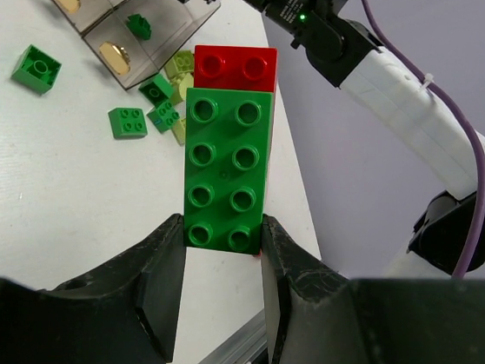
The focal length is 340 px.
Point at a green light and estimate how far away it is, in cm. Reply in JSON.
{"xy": [302, 16], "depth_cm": 36.8}
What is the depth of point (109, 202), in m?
0.388
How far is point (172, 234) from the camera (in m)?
0.116
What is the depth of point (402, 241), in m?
0.734
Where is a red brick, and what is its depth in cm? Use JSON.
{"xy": [235, 67], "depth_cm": 12.9}
